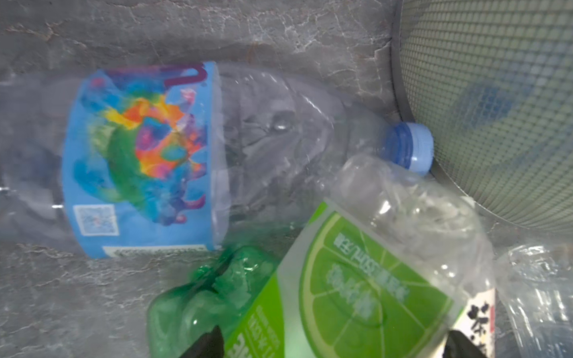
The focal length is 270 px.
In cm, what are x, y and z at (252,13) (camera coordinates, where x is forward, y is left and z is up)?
(17.8, 1.9, 9.5)

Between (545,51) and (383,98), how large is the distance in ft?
0.33

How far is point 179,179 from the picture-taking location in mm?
111

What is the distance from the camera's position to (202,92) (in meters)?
0.13

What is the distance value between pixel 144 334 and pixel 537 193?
0.717ft

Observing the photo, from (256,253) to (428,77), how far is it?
0.397 feet

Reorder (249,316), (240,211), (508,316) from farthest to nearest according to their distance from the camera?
(508,316), (240,211), (249,316)

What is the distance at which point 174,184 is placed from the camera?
111 mm

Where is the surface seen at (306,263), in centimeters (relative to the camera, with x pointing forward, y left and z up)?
(8.6, -0.7, -2.6)

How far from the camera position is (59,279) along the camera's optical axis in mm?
169

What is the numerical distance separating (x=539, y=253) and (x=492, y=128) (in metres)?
0.12

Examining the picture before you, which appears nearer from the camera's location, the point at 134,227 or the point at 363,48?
the point at 134,227

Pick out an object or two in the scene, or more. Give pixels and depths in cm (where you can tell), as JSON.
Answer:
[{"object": "crumpled green bottle", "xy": [186, 312], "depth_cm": 12.3}, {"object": "lime-label bottle", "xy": [353, 312]}, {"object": "rainbow-label bottle", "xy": [136, 154], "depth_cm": 11.1}]

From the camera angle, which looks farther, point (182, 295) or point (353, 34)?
point (353, 34)

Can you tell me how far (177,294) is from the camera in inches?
5.17

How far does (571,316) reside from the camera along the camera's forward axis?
153 millimetres

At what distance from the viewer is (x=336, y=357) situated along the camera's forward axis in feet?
0.24

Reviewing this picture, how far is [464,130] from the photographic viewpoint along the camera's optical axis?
123mm
